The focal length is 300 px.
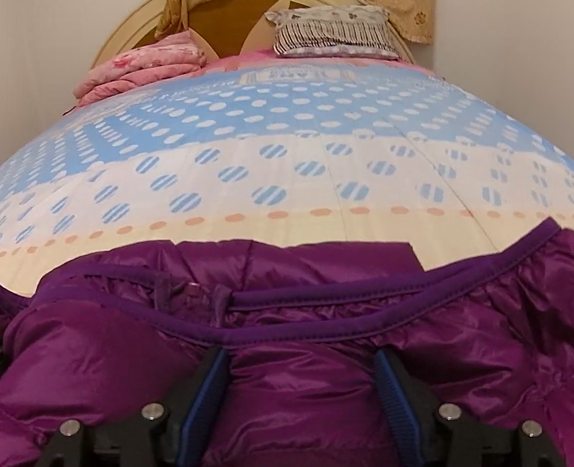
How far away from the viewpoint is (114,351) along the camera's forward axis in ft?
0.303

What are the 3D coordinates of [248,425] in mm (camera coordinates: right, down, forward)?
(-13, 59, 80)

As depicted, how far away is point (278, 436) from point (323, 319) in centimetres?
5.1

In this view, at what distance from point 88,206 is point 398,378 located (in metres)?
0.315

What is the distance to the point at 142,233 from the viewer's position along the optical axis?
8.57 inches

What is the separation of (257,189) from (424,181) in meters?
0.152

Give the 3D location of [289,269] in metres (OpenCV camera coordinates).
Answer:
(0.001, 0.016, 0.133)

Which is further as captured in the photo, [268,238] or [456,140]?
[456,140]

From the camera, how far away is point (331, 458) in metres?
0.069

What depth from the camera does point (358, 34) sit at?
3.691ft

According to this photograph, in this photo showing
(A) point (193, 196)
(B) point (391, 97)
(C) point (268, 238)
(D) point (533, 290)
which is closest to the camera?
(D) point (533, 290)

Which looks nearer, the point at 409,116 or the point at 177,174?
the point at 177,174

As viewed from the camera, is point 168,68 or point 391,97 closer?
point 391,97

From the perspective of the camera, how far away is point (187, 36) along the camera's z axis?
3.977 ft

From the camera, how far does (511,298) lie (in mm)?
104

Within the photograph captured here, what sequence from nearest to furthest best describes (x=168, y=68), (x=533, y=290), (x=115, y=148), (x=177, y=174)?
(x=533, y=290), (x=177, y=174), (x=115, y=148), (x=168, y=68)

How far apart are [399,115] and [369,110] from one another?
0.156 ft

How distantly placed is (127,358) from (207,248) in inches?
2.65

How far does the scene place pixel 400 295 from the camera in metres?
0.119

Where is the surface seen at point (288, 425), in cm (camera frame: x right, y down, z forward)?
(0.0, 6.0, 8.0)

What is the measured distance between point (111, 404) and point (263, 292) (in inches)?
2.98

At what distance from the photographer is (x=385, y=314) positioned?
110 mm

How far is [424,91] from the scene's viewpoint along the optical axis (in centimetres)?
58.9
